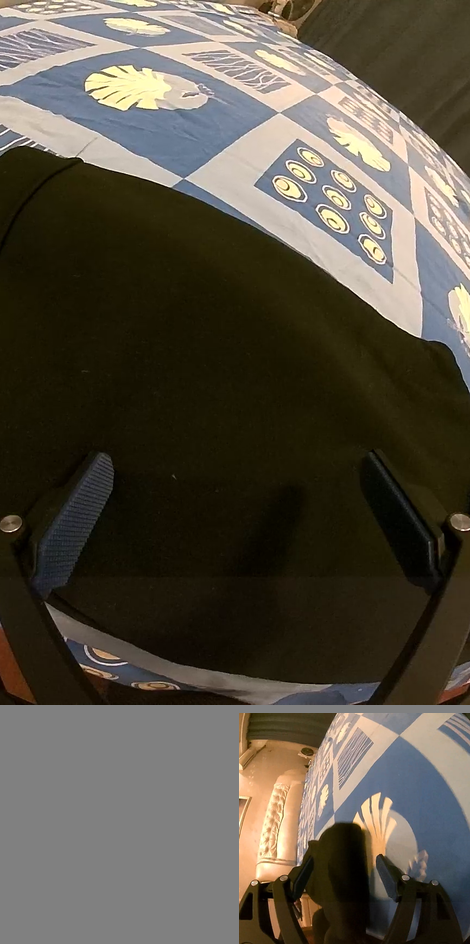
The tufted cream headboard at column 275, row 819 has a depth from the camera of 120.4 cm.
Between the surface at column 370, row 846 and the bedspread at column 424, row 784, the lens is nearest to the bedspread at column 424, row 784.
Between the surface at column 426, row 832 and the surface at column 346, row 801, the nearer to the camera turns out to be the surface at column 426, row 832.
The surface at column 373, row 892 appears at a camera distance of 13.2 cm.
